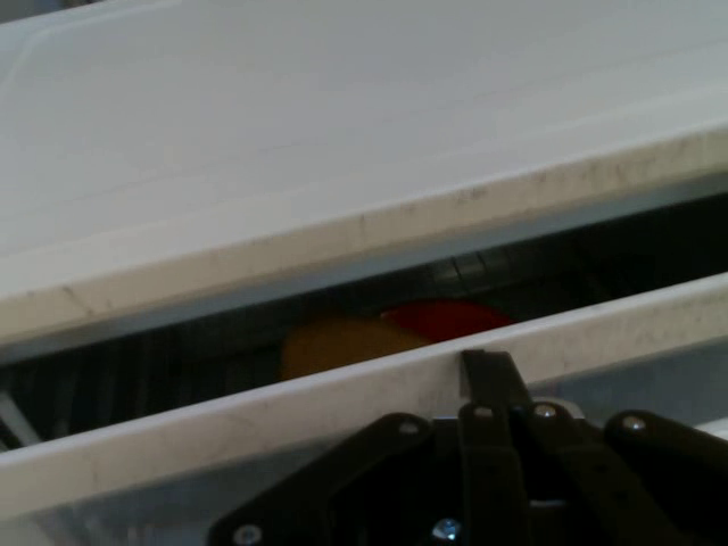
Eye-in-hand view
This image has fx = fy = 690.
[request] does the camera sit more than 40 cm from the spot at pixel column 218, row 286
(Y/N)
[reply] N
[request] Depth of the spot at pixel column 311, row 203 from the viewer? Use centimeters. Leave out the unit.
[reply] 22.9
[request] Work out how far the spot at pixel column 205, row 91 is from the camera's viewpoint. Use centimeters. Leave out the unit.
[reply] 31.5
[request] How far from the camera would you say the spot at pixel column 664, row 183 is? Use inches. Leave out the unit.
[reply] 9.3
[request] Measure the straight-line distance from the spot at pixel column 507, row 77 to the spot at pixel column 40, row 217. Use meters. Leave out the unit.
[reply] 0.185
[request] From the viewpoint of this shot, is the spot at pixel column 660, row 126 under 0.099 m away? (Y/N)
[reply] N
